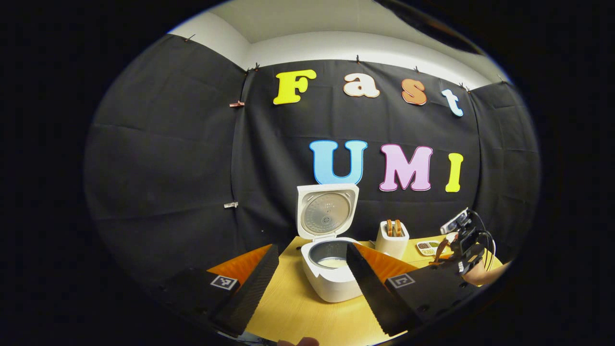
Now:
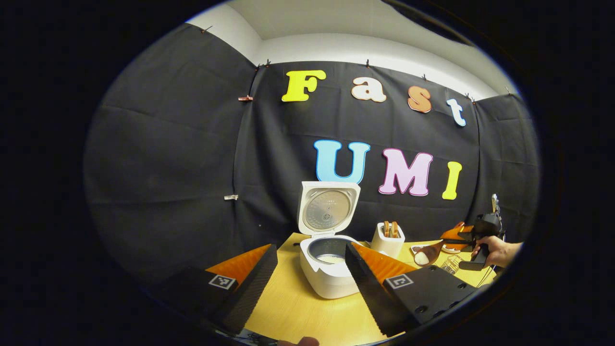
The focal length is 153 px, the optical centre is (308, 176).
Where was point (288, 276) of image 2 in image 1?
[291, 280]
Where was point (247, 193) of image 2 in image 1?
[247, 200]
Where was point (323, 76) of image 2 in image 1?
[313, 75]
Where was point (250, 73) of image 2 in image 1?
[239, 78]
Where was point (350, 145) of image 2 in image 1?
[347, 144]
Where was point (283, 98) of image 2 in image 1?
[275, 101]
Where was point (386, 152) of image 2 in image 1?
[384, 148]
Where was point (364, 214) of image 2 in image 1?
[366, 213]
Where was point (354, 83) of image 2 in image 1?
[346, 80]
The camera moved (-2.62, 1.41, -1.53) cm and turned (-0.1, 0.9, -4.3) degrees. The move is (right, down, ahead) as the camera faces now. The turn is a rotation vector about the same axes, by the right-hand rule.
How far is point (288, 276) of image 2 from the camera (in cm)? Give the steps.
Match in image 1: (291, 280)
Lens distortion: too large to triangulate
Estimated depth ≈ 45.9 cm
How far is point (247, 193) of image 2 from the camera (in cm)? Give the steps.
Match in image 1: (247, 200)
Lens distortion: small
Without the rotation = (247, 200) rotated by (0.1, -0.9, 4.3) degrees = (243, 195)
Parallax in x = 243 - 247 = -4 px, too small to triangulate
Estimated depth ≈ 95.1 cm
